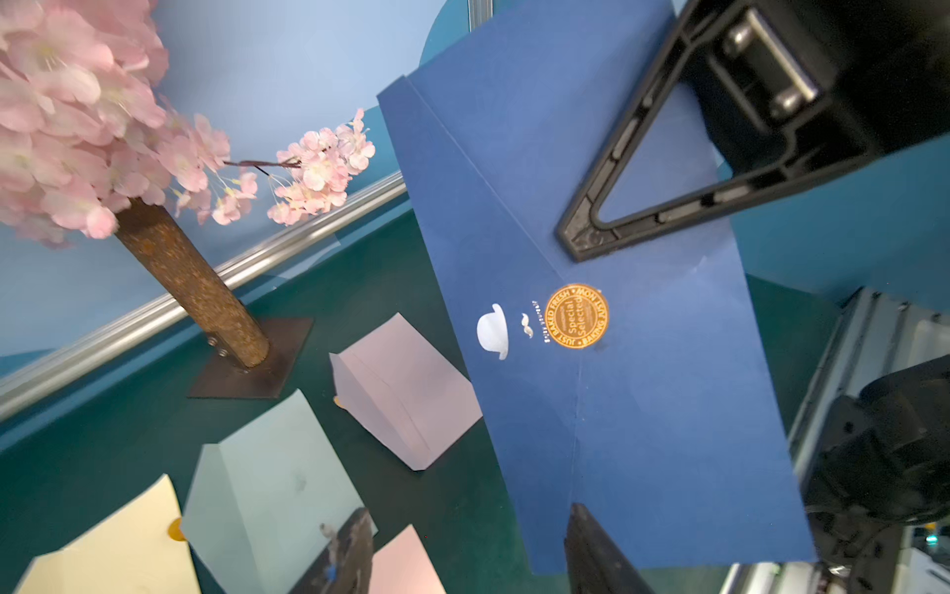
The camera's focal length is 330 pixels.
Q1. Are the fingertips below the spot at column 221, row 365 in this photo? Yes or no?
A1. yes

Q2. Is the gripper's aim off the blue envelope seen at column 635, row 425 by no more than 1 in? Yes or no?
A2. no

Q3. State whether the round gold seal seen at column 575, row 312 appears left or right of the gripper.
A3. right

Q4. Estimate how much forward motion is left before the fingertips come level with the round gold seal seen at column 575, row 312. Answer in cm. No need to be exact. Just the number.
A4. 6

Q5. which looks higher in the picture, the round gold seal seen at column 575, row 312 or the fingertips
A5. the round gold seal seen at column 575, row 312

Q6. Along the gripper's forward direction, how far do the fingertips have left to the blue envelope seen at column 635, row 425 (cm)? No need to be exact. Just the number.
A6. 4

